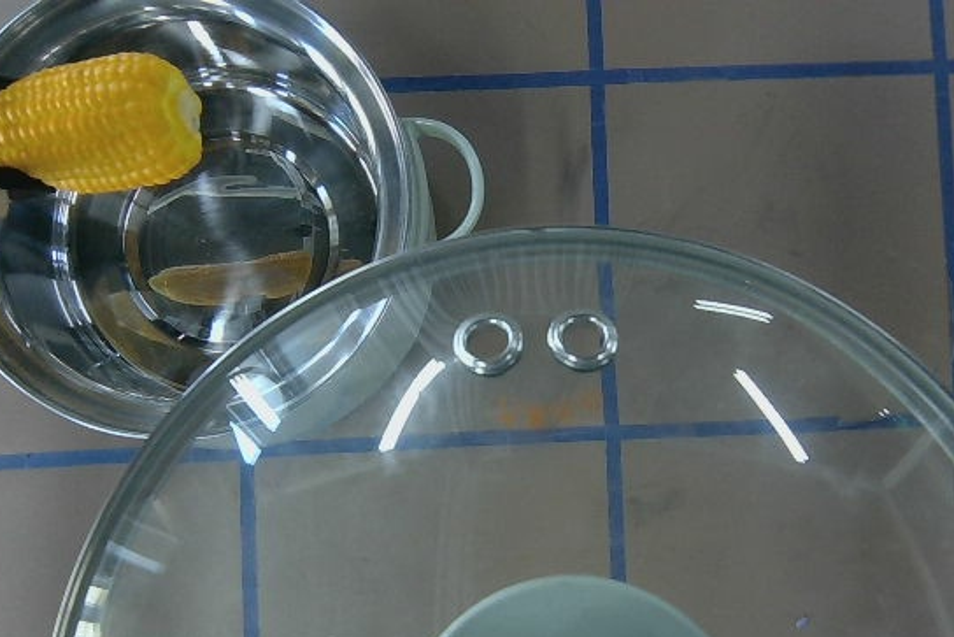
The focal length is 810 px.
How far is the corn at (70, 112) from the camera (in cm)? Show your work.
Real size ~ 4.8 cm
Opposite edges: (63, 65), (84, 191)
Size in the image = sqrt((84 - 63)**2 + (191 - 65)**2) = 128 px
Depth = focal length * real size / size in the image = 810 * 4.8 / 128 = 30.4 cm
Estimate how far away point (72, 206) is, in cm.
46.3
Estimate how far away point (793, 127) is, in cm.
54.1
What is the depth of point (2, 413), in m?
0.527
